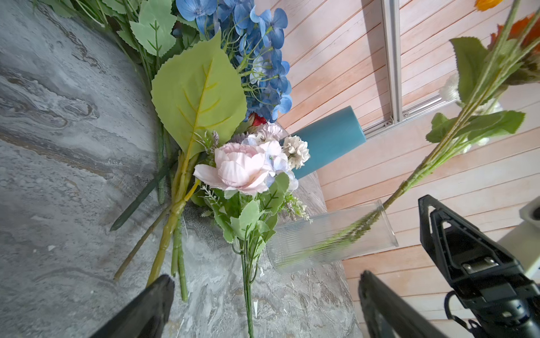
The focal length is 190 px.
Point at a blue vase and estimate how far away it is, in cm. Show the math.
Position in the image: (334, 134)
Edge pixels: (313, 122), (332, 160)
Span in the image = √((332 - 313)² + (160 - 122)²) = 42 px
Physical span ≈ 8.1 cm
Distance = focal length × physical span / span in the image = 190 × 8.1 / 42 = 36.6 cm
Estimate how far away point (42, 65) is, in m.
0.17
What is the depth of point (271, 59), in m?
0.28
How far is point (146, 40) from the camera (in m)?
0.20
